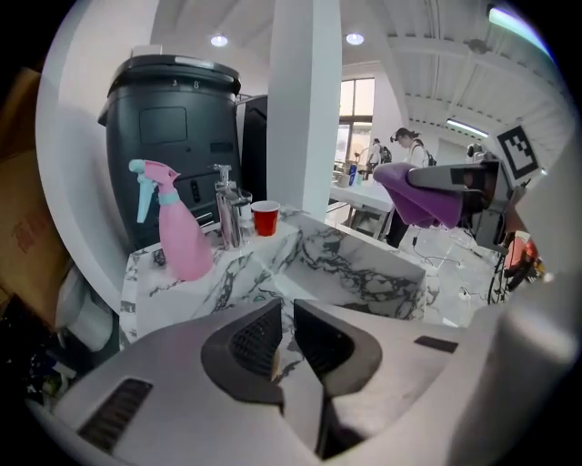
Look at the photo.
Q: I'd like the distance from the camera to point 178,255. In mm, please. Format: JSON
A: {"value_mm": 186}
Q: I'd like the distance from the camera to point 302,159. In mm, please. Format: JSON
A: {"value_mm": 451}
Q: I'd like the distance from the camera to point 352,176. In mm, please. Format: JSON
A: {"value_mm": 1031}
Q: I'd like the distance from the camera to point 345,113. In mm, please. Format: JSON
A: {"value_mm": 4117}
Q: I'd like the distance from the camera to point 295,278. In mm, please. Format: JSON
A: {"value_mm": 403}
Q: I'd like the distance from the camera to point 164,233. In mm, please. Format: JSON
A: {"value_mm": 167}
